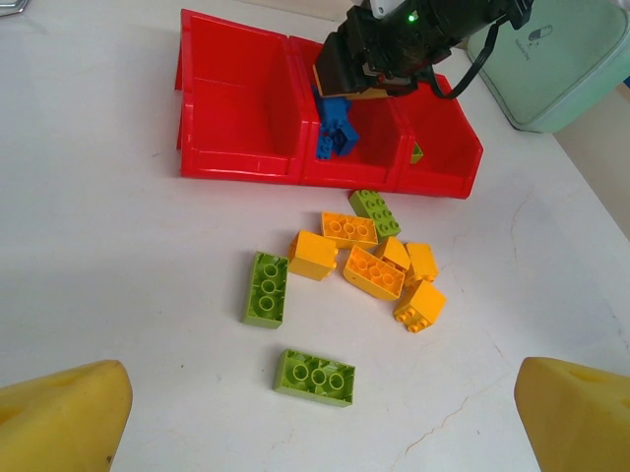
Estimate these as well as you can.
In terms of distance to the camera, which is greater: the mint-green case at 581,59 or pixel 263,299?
The mint-green case at 581,59 is farther.
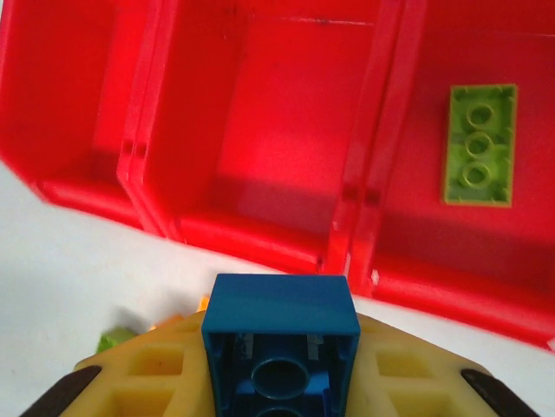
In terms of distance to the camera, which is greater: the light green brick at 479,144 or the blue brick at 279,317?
The light green brick is farther.
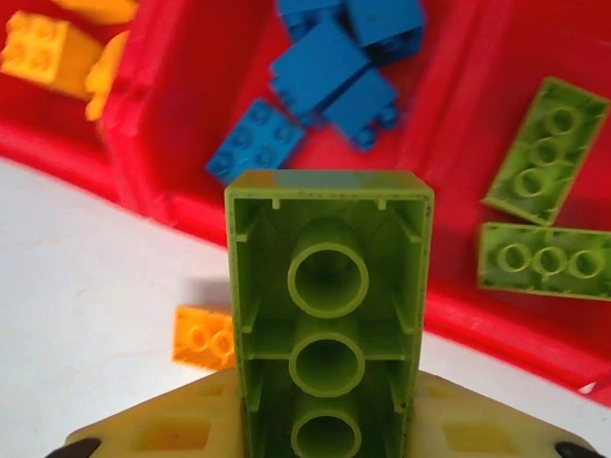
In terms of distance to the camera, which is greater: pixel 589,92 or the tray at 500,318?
Pixel 589,92 is farther.
